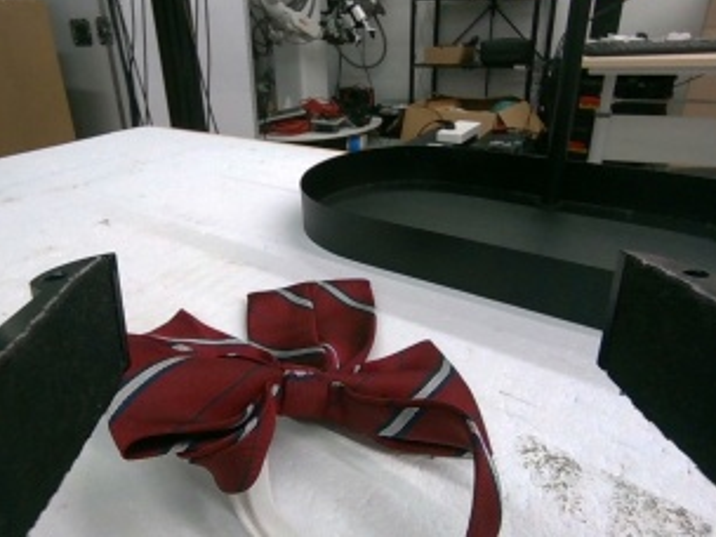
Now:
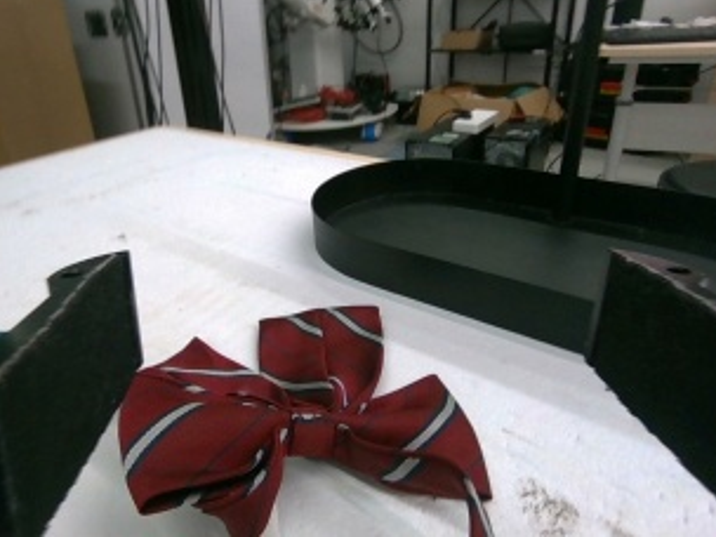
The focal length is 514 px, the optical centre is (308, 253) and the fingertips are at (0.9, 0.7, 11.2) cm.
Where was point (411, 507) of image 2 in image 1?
[408, 466]
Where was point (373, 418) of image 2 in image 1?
[368, 377]
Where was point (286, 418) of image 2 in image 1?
[277, 374]
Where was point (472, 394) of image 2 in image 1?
[467, 359]
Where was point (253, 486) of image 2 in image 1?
[244, 432]
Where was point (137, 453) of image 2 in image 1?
[121, 400]
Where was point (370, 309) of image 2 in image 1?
[362, 283]
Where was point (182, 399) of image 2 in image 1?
[168, 354]
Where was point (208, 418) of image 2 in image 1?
[195, 371]
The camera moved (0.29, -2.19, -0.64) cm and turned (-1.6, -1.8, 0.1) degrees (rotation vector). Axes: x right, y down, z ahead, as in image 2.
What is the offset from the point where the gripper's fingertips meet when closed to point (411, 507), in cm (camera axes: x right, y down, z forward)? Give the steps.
Match in image 1: (408, 466)
Lens distortion: small
Corrected for the turn = (408, 466) rotated by (1.6, 1.8, -0.1) degrees = (424, 451)
Shift in y = 451 - 507 = -56 px
Pixels from centre = 451 - 253 = 198 px
Depth = (focal length * move down - pixels from centre * move ahead) / shift = (514 * (-2.19) - 198 * (-0.64)) / (-56) = (-1125.66 - (-126.72)) / (-56) = -998.94 / (-56) = 17.8 cm
Right of the camera = (x - centre x) * depth / focal length = (411 - 308) * 17.8 / 514 = 3.6 cm
Down from the camera = (y - centre y) * depth / focal length = (507 - 253) * 17.8 / 514 = 8.8 cm
Offset = (right, down, depth) - fingertips = (3.6, 8.8, 17.8) - (0.9, 0.7, 11.2) = (2.7, 8.1, 6.6) cm
Is that point where the fingertips would close? no
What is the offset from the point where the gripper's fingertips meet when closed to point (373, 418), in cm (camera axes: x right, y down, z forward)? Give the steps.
Match in image 1: (368, 377)
Lens distortion: small
Corrected for the turn = (368, 377) rotated by (1.6, 1.8, -0.1) degrees = (384, 362)
Shift in y = 362 - 418 = -56 px
Pixels from centre = 362 - 253 = 109 px
Depth = (focal length * move down - pixels from centre * move ahead) / shift = (514 * (-2.19) - 109 * (-0.64)) / (-56) = (-1125.66 - (-69.76)) / (-56) = -1055.9 / (-56) = 18.9 cm
Right of the camera = (x - centre x) * depth / focal length = (373 - 308) * 18.9 / 514 = 2.4 cm
Down from the camera = (y - centre y) * depth / focal length = (418 - 253) * 18.9 / 514 = 6.1 cm
Offset = (right, down, depth) - fingertips = (2.4, 6.1, 18.9) - (0.9, 0.7, 11.2) = (1.5, 5.4, 7.7) cm
Is that point where the fingertips would close? no
